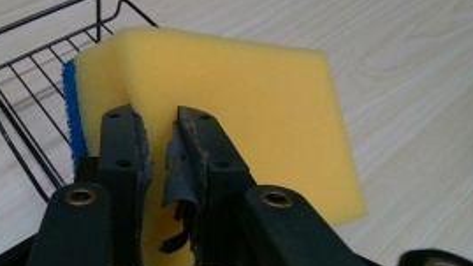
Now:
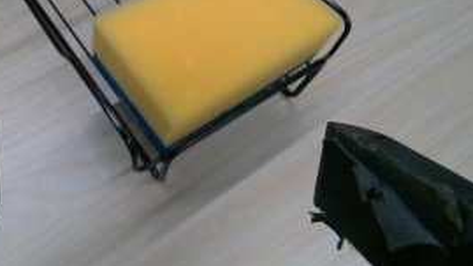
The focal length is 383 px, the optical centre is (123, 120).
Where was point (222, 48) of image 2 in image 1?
hidden
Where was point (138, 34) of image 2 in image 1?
hidden
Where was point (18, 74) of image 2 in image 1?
[3, 201]
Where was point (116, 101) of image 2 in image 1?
hidden
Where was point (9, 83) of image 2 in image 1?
out of view
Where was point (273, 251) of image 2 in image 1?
out of view
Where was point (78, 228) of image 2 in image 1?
out of view
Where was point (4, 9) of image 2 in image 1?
out of view
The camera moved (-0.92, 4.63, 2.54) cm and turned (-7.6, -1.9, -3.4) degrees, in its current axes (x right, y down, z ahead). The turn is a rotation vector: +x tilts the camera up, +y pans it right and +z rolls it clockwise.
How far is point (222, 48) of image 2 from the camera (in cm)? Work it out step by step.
In image 1: hidden, so can't triangulate
Estimated depth ~ 18.2 cm
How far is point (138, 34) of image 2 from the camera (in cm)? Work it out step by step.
In image 1: hidden, so can't triangulate
Estimated depth ~ 18.3 cm
